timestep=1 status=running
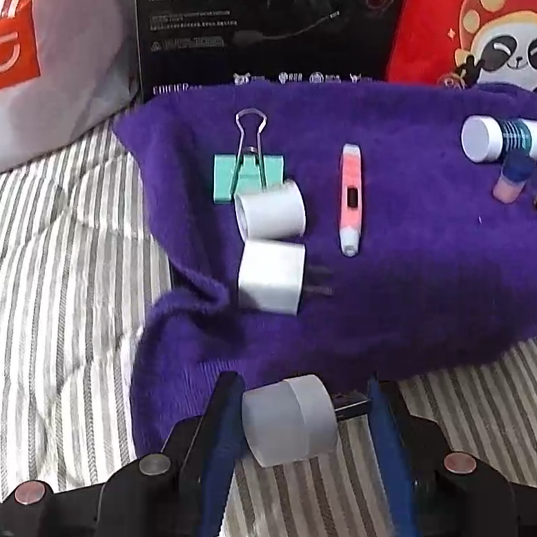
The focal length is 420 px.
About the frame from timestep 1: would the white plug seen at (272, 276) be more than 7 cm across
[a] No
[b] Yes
a

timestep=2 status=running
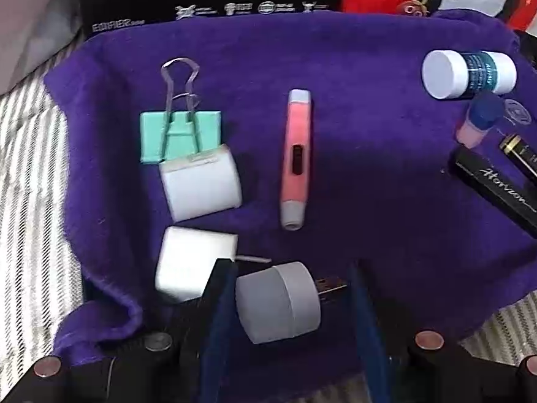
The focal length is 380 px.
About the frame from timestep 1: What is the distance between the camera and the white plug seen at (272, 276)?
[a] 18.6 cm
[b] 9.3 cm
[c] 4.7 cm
a

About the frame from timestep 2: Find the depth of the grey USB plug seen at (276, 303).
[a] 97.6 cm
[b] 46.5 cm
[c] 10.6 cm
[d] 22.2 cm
c

